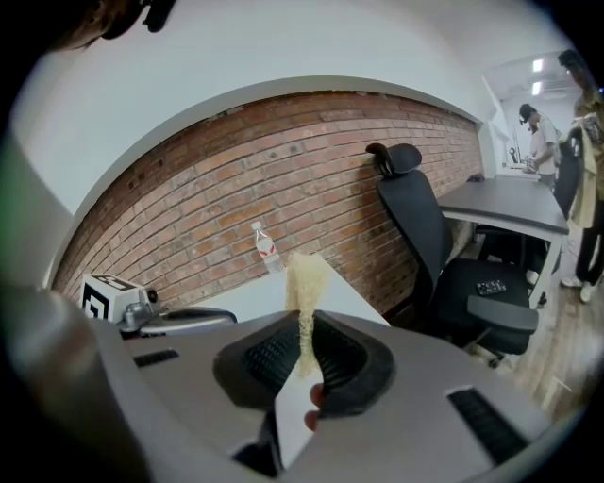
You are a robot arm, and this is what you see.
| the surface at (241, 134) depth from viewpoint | 44.6 centimetres |
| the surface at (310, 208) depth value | 58.4 centimetres |
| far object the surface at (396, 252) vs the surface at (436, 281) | the surface at (396, 252) |
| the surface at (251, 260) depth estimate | 57.1 centimetres |
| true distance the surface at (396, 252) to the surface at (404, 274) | 20.5 centimetres |
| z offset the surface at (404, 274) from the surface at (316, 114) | 34.5 centimetres |
